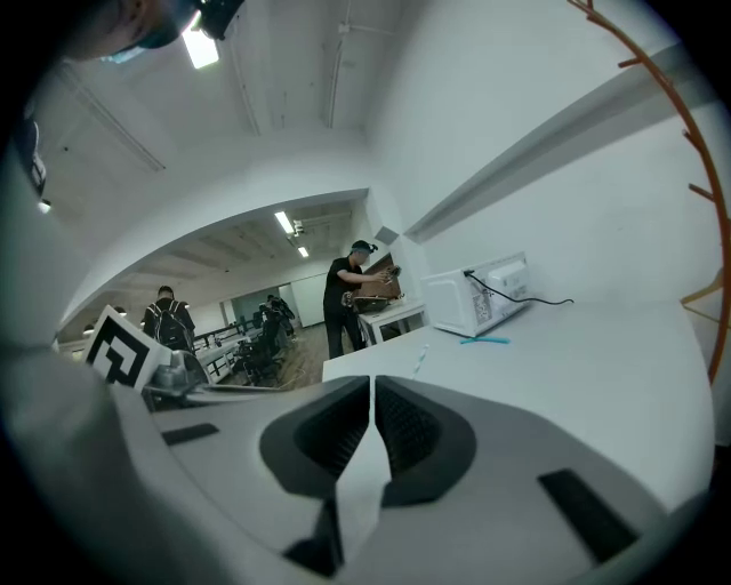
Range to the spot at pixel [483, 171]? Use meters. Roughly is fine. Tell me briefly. Relative to the camera, the spot at pixel [483, 171] sits at a depth of 0.7 meters.
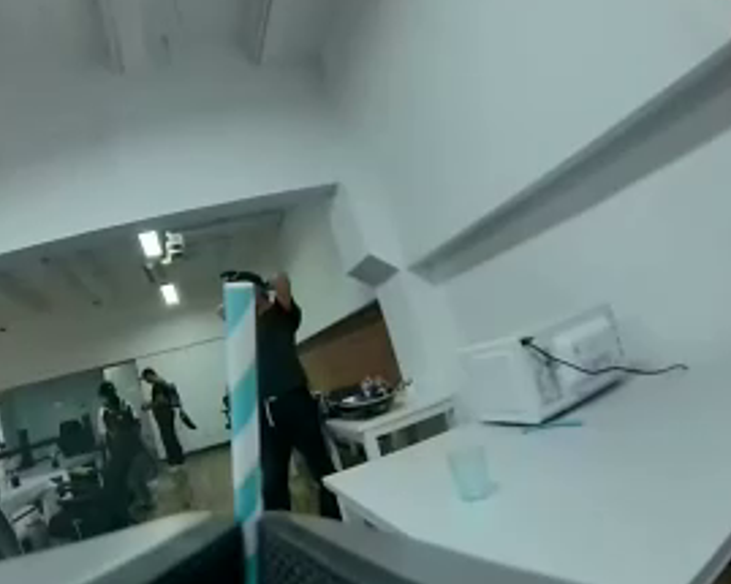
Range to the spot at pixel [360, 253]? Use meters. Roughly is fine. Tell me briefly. Relative to the camera, the spot at pixel [360, 253] sits at a depth of 2.5 meters.
